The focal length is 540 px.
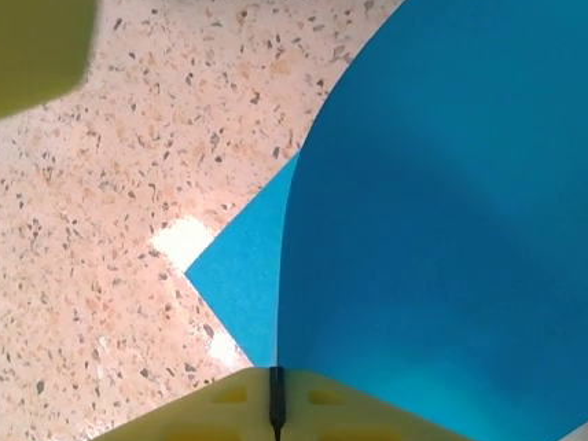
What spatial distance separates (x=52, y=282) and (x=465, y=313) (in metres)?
0.140

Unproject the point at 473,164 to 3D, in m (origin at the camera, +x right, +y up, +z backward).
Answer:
(0.044, 0.014, -0.133)

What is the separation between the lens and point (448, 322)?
0.446ft

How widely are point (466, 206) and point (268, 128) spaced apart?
0.193ft

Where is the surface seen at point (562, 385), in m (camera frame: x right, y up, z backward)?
(0.061, -0.038, -0.127)

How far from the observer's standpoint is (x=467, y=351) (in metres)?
0.135

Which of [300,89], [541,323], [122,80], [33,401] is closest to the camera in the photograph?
[541,323]

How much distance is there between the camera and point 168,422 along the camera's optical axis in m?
0.070

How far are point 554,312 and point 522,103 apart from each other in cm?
4.9

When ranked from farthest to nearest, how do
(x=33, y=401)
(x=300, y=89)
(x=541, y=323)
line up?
(x=33, y=401), (x=300, y=89), (x=541, y=323)

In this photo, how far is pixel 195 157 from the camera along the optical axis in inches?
6.50

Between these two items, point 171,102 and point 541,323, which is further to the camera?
point 171,102

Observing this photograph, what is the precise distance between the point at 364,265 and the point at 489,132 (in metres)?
0.046

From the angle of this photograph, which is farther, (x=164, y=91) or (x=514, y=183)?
(x=164, y=91)

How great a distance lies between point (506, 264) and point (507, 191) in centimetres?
1.7

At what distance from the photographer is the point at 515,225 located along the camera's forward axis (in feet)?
0.425

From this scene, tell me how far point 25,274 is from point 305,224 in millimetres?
113

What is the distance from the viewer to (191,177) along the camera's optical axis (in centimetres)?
16.6

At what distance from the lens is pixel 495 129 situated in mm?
130

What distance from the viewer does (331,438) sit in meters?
0.070

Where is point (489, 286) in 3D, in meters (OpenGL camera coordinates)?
(0.047, -0.016, -0.132)

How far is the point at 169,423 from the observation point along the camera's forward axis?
0.230 feet
